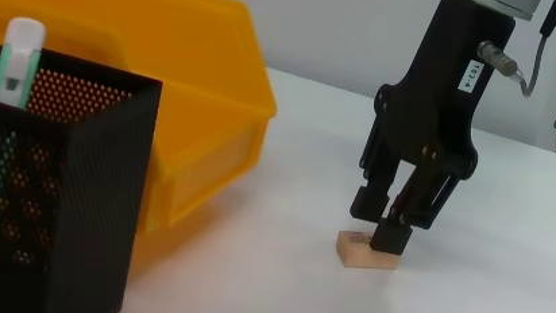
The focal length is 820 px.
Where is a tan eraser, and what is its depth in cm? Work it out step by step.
Location: (360, 250)
Edges: (366, 267), (368, 233)
Size in the image = √((368 − 366)² + (267 − 233)²) = 34 px
Actual size ≈ 2.0 cm
Distance = focal length × actual size / size in the image = 820 × 2.0 / 34 = 48.2 cm
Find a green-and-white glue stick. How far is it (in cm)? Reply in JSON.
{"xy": [14, 65], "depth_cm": 34.7}
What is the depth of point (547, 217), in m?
0.602
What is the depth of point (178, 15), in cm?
50.7
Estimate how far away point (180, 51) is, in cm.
51.1
